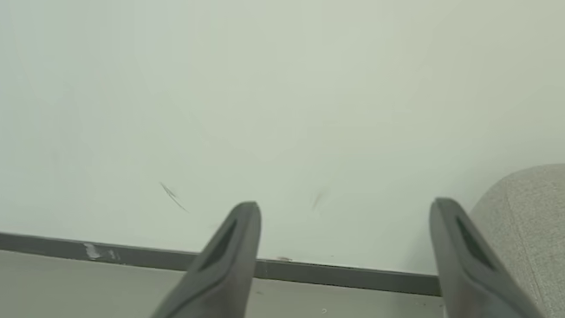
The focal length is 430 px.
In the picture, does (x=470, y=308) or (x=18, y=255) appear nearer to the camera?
(x=470, y=308)

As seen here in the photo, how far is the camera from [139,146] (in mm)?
713

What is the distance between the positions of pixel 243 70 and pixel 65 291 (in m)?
0.54

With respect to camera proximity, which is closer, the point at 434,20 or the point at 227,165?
the point at 434,20

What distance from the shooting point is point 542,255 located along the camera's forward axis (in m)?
0.32

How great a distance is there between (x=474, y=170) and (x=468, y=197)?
4.5 cm

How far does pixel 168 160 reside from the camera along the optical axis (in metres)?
0.71

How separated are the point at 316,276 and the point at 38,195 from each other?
0.54 m

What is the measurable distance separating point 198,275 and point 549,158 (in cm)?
59.0

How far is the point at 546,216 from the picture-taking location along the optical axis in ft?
1.17

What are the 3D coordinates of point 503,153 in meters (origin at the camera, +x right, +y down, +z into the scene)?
(0.301, -0.008, 0.557)

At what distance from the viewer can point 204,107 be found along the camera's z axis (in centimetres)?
64.5

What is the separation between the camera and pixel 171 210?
2.519ft

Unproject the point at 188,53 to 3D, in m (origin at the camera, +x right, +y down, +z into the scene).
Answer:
(-0.125, -0.142, 0.610)

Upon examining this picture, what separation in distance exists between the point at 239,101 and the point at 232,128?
46 millimetres

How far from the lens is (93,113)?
0.70 m

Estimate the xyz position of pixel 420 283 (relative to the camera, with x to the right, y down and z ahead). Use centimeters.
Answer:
(24.1, 21.7, 71.0)

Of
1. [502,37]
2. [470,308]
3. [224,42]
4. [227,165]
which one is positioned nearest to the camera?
[470,308]

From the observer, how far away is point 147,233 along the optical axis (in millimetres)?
813

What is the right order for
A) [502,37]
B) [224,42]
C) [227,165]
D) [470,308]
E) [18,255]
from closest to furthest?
[470,308], [502,37], [224,42], [227,165], [18,255]

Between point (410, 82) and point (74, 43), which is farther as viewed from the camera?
point (74, 43)

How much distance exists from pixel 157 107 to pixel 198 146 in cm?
8.2

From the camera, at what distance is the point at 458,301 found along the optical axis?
0.262ft
